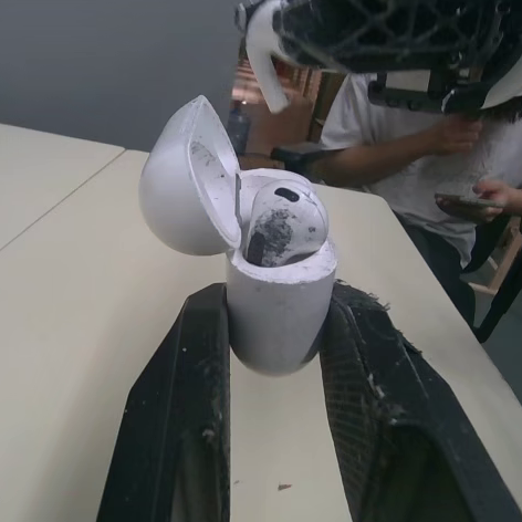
* **the lid size along longest axis:** 3 cm
